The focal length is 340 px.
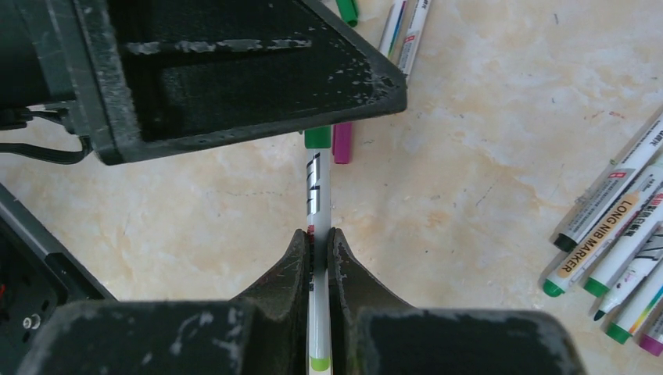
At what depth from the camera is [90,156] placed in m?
0.323

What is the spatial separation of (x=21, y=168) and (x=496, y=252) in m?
0.455

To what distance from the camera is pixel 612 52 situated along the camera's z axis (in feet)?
0.678

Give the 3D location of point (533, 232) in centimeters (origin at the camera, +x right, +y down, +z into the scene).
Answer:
(12.6, 2.7, 20.9)

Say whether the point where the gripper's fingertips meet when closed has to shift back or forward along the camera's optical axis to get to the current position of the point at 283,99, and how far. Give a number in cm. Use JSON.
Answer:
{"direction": "back", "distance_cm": 5.2}

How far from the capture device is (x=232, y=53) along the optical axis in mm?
90

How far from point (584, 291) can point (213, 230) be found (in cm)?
25.9

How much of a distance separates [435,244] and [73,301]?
325 mm

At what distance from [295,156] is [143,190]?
0.487 ft

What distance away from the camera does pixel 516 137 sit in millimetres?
218

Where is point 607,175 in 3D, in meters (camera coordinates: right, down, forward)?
(0.166, -0.009, 0.202)

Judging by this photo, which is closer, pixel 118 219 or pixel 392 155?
pixel 392 155

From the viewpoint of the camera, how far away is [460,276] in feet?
0.718

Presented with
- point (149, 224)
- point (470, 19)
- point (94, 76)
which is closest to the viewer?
point (94, 76)

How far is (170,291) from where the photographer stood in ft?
0.922

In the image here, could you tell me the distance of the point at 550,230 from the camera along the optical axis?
0.207 metres

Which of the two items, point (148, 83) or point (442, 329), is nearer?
point (442, 329)

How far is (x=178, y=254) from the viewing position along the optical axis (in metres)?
0.282

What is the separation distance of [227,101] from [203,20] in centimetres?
2.1

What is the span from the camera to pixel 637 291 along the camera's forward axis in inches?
7.33

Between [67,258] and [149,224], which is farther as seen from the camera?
[67,258]

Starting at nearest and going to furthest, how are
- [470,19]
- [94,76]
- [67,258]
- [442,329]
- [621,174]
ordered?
1. [442,329]
2. [94,76]
3. [621,174]
4. [470,19]
5. [67,258]

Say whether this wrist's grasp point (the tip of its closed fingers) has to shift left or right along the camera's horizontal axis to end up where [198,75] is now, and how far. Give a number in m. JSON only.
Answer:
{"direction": "left", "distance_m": 0.031}

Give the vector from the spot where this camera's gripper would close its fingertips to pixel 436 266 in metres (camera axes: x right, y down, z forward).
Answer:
(0.073, 0.031, 0.075)

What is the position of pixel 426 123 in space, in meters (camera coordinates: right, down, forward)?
(0.066, -0.046, 0.235)

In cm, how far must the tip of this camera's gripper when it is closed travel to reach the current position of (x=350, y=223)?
9.6

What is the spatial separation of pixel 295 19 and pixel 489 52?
18.2cm
